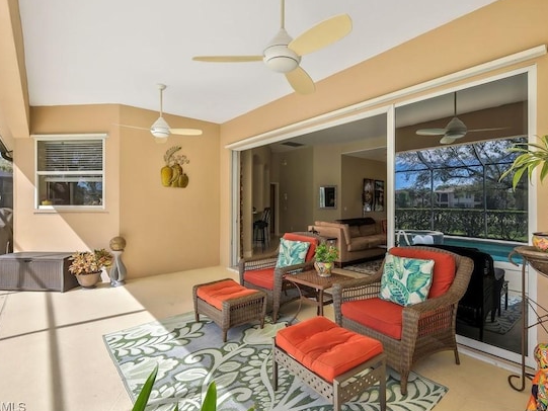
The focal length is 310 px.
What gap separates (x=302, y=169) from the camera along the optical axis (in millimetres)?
9525

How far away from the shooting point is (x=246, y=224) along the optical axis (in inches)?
272

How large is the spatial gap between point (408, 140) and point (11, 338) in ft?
14.6

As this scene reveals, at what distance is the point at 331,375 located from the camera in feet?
5.87

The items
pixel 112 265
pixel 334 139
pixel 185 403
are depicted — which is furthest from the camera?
pixel 334 139

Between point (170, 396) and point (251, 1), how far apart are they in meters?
3.08

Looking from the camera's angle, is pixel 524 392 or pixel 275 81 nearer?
pixel 524 392

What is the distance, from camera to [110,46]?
130 inches

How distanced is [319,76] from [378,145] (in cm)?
431

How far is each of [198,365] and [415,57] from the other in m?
3.50

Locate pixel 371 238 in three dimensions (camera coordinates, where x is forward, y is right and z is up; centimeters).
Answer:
(669, 212, -72)

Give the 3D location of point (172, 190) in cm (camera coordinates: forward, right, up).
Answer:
(574, -187, 27)

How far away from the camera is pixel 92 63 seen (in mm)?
3711

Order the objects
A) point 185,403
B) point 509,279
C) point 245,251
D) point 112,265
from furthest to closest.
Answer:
point 245,251 > point 112,265 > point 509,279 > point 185,403

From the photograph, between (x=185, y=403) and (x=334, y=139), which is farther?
(x=334, y=139)

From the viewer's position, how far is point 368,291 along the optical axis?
2.85 meters

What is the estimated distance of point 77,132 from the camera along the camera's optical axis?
17.3ft

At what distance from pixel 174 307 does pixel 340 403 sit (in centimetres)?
271

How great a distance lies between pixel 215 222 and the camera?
6.29 meters

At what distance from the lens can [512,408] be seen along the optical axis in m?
2.00

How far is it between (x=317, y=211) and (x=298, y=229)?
3.29 feet

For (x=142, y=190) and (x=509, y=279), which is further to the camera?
(x=142, y=190)

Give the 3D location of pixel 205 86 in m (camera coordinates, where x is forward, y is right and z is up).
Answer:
(4.36, -0.97, 1.68)
